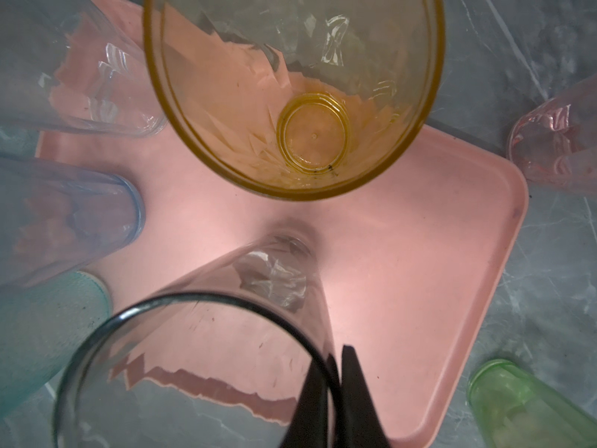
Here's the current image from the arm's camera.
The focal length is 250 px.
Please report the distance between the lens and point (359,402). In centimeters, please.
The depth is 6.6 cm.
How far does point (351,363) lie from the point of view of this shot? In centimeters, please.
Approximately 8.2 cm.
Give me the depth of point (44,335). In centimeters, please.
Roughly 18.0 cm.
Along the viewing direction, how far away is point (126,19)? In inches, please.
Roughly 8.1 in.
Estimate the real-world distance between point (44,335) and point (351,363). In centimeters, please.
Estimated: 20.3 cm.
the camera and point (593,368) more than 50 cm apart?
No.
